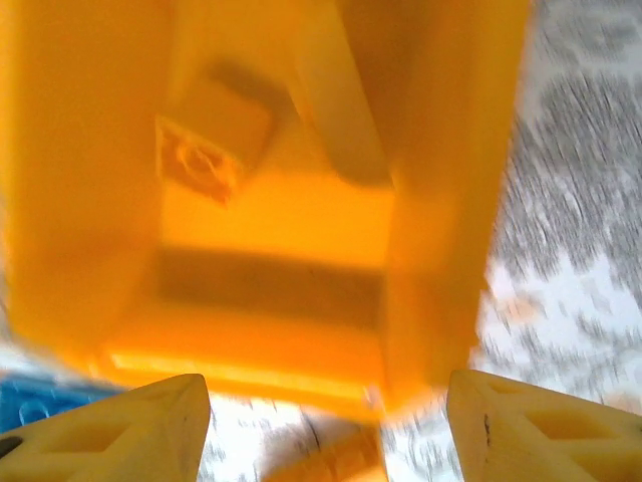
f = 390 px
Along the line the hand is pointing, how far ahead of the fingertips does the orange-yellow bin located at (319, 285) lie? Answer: 7.6 centimetres
